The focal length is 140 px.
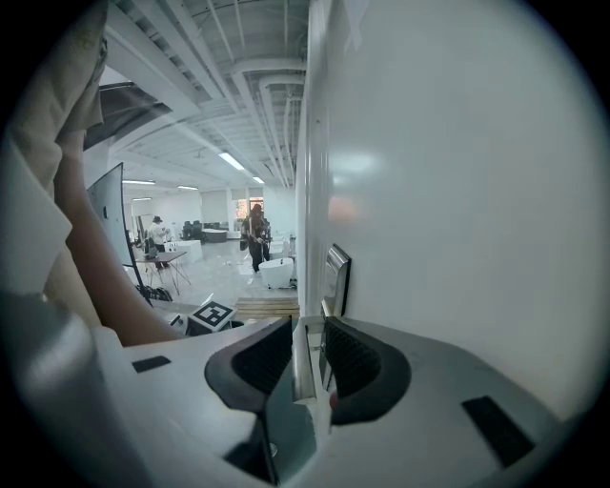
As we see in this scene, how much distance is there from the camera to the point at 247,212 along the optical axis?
155.18 inches

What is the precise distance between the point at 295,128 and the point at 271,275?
244.5cm

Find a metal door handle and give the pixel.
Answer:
(302, 362)

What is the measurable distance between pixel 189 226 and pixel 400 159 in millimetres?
5360

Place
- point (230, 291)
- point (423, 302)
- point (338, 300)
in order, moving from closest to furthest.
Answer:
point (423, 302), point (338, 300), point (230, 291)

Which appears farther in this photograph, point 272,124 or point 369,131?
point 272,124

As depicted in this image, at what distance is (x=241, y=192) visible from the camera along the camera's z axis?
3.752 m

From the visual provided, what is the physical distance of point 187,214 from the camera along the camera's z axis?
3604mm

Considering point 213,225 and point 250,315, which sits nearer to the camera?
point 250,315

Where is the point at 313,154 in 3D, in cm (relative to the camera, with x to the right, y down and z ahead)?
(1.3, -20.8, 29.1)

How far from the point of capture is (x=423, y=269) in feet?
0.207

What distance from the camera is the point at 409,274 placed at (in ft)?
0.242

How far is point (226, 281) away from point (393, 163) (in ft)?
10.974

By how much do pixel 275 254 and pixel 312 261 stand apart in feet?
10.821

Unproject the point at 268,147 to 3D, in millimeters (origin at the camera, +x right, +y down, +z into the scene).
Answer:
(-635, -1628, 2017)

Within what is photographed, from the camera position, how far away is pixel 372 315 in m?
0.114

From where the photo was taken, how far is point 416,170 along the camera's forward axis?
0.205 ft

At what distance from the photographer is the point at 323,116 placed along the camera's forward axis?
0.755ft
